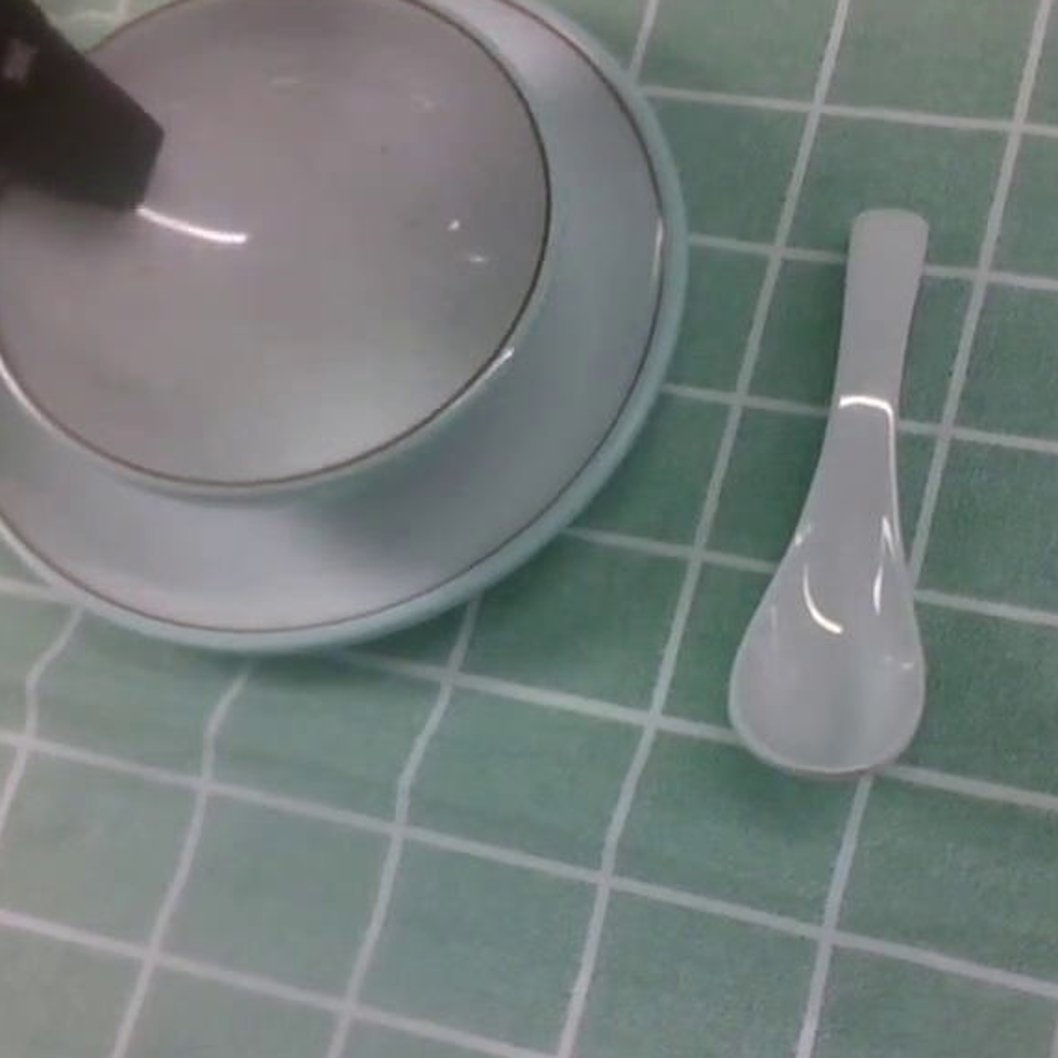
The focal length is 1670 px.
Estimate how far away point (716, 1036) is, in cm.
34.0
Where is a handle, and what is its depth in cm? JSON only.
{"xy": [892, 233], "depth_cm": 38.3}
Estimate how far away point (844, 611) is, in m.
0.350
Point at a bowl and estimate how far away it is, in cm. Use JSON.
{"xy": [259, 330], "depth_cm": 35.5}
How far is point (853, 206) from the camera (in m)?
0.396
